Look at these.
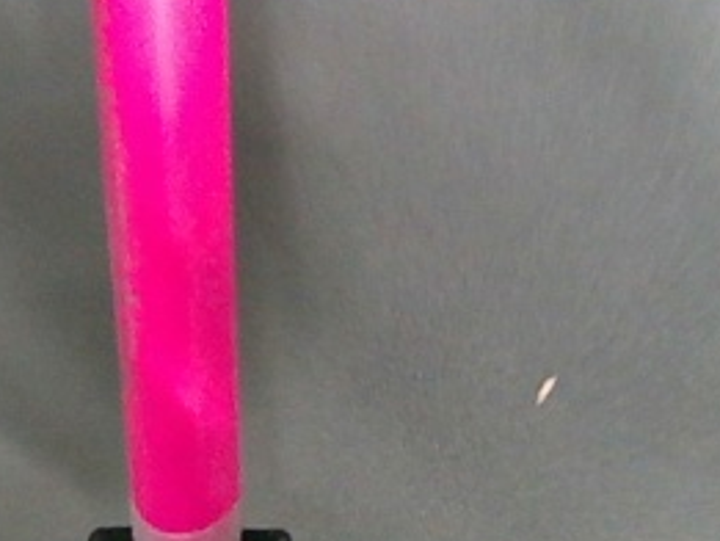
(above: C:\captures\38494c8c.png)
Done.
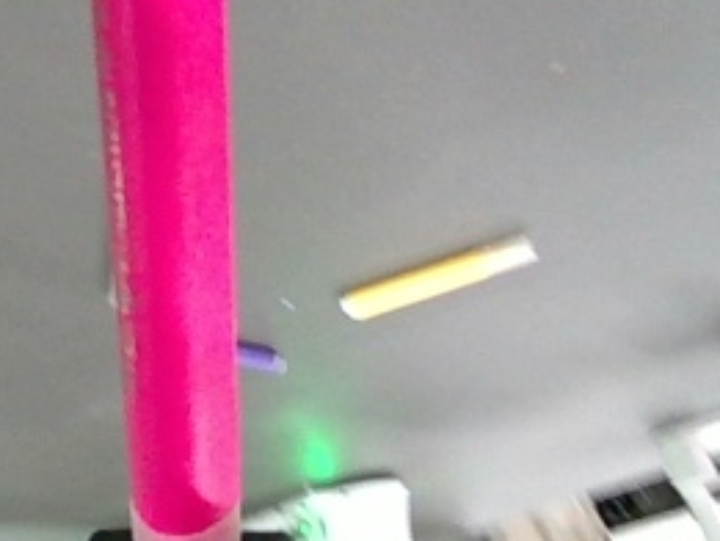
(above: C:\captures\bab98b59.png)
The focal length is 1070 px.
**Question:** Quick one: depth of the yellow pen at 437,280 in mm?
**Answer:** 717 millimetres

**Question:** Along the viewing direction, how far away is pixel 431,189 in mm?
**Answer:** 598 millimetres

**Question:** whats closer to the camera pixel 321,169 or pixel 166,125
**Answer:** pixel 166,125

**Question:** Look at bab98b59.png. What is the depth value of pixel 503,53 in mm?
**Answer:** 490 millimetres

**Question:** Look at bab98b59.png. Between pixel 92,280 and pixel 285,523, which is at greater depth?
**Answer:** pixel 285,523

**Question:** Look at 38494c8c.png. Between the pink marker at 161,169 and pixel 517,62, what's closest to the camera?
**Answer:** the pink marker at 161,169

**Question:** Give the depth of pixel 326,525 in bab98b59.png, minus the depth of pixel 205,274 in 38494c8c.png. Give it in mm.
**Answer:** 1071 millimetres

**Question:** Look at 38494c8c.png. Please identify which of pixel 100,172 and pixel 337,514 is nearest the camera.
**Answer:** pixel 100,172

